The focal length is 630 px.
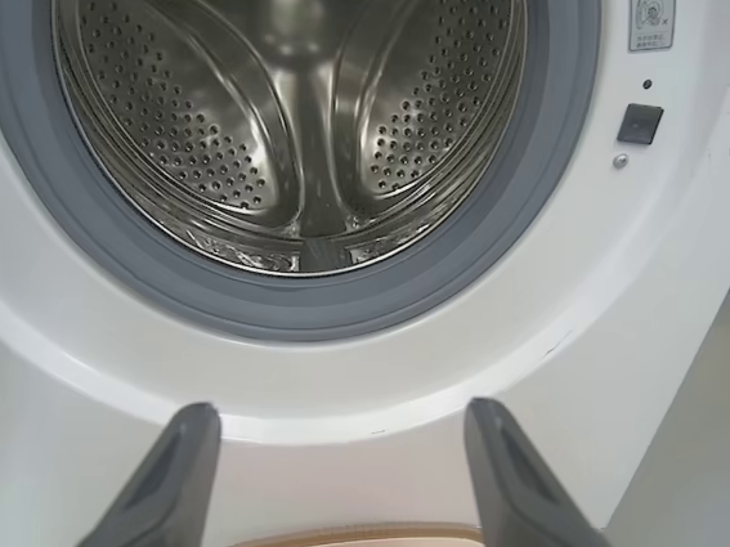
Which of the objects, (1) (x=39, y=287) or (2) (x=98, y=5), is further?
(2) (x=98, y=5)

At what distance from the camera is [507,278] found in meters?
0.442

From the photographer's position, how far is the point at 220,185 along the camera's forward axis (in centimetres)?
77.6

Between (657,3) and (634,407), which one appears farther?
(634,407)

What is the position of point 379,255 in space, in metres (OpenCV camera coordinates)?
(0.011, -0.011, 0.463)

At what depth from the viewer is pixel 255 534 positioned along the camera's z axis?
19.76 inches

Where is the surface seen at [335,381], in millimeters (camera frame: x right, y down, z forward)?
(-21, 82, 464)

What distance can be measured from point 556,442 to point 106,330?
34.9 cm

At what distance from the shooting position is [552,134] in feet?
1.304

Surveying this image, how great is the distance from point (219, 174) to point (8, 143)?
0.400 metres

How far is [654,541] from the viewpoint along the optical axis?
2.380ft

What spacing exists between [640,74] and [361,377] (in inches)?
10.43

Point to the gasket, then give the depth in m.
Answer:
[289, 308], 0.439 m

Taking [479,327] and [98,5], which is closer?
[479,327]

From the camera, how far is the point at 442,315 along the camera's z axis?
17.74 inches

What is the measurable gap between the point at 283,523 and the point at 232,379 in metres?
0.141

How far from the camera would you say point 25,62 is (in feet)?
1.163

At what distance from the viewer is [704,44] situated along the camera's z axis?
381 millimetres

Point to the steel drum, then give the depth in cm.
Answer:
(289,76), 72.3 cm
